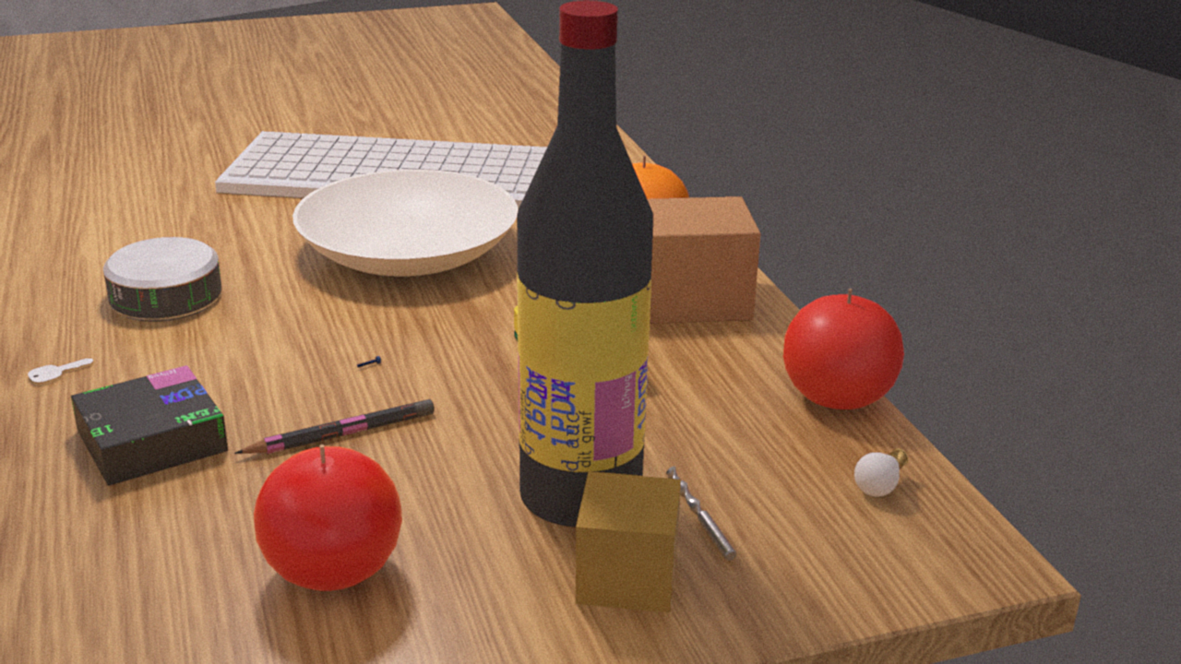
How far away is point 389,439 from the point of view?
89.1cm

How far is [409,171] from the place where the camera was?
120.1 cm

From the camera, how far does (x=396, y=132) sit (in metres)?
1.395

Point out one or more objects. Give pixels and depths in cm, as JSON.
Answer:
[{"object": "cube", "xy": [627, 541], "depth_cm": 72.4}, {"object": "bottle", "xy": [582, 285], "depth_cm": 73.4}]

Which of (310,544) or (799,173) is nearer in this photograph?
(310,544)

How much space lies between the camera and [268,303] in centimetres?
105.7

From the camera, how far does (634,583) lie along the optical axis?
73.7 cm

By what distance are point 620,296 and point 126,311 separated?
460mm

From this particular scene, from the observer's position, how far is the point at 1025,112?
368.2 centimetres

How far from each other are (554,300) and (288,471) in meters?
0.170

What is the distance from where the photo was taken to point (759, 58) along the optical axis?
406.8 centimetres

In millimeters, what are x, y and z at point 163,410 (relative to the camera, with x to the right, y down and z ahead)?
(-271, 50, 864)

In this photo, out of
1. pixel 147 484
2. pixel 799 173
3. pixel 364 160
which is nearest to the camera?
pixel 147 484

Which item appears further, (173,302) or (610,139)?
(173,302)

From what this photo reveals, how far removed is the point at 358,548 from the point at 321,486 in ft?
0.125

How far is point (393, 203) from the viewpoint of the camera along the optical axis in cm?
119.3

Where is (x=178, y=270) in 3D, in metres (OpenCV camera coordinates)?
(-0.310, -0.046, 1.026)

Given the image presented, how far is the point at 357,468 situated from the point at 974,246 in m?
2.386
